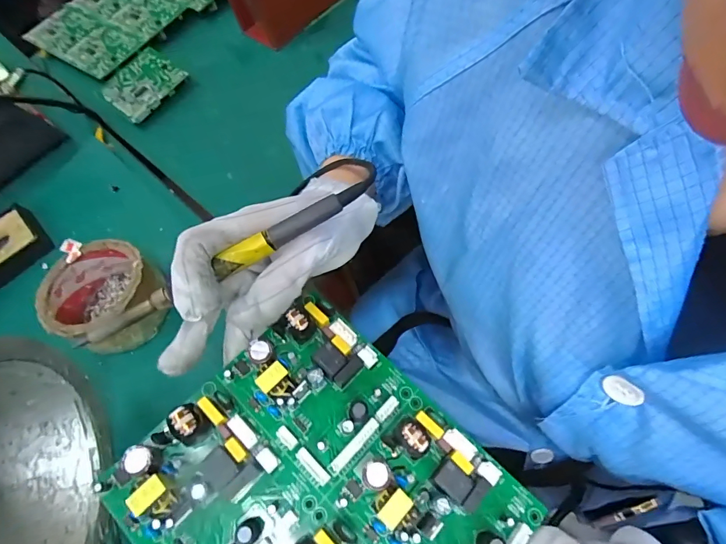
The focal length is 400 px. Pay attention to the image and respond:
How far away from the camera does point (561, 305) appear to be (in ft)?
0.749

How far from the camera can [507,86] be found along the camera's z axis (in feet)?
0.687

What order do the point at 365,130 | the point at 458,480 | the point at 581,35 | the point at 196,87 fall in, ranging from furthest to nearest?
1. the point at 196,87
2. the point at 365,130
3. the point at 458,480
4. the point at 581,35

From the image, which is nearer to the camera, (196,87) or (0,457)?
(0,457)

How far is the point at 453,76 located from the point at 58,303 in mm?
362

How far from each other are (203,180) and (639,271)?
0.427m

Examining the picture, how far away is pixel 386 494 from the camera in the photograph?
8.49 inches

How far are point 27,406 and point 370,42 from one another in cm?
36.2

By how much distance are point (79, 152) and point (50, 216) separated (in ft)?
0.279

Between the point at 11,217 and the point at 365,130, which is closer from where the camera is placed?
the point at 365,130

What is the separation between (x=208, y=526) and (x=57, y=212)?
15.10 inches

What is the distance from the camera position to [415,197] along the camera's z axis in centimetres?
28.8

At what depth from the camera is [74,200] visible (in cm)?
43.5

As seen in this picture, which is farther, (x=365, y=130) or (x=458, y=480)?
(x=365, y=130)

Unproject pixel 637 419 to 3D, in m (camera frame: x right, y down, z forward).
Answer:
(0.150, 0.081, 0.220)

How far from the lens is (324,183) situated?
11.32 inches

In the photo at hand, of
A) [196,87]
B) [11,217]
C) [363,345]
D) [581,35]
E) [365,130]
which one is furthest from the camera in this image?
[196,87]

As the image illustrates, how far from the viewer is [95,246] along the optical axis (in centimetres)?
34.9

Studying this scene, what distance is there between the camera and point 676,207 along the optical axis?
16.4 centimetres

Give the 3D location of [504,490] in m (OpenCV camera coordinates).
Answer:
(0.082, 0.127, 0.232)

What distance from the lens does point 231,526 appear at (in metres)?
0.217

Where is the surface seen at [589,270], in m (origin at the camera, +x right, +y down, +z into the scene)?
(0.118, -0.001, 0.210)

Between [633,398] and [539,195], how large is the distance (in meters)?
0.120
